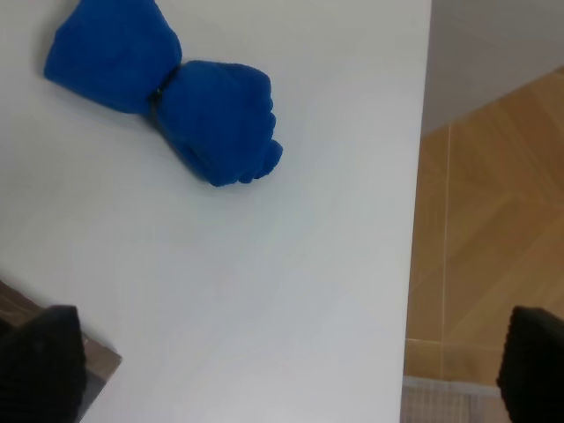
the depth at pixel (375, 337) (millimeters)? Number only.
428
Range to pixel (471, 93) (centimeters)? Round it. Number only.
101
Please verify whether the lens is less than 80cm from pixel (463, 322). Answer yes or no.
no
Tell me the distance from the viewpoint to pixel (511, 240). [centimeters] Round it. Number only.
150
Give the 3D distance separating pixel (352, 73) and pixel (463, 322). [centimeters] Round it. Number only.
109
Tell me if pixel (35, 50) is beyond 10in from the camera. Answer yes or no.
yes
